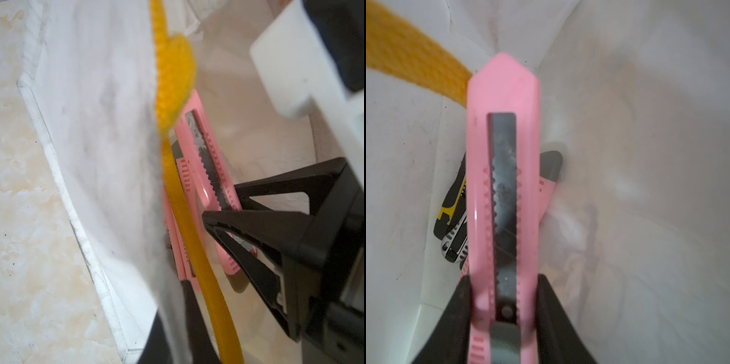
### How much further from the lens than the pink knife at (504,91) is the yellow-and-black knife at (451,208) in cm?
12.2

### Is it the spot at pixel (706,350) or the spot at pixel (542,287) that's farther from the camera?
spot at pixel (706,350)

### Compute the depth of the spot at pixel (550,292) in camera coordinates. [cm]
8.4

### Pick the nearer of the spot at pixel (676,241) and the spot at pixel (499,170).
spot at pixel (499,170)

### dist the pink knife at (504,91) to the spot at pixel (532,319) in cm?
8.0

